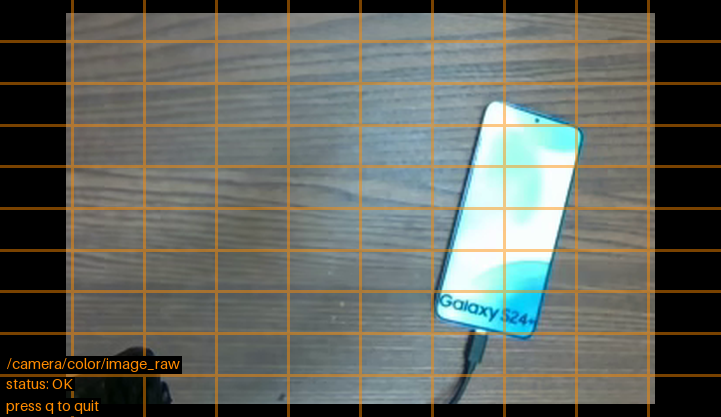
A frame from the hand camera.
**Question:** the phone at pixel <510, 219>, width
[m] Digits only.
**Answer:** 0.075

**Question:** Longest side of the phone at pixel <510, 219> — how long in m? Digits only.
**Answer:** 0.158

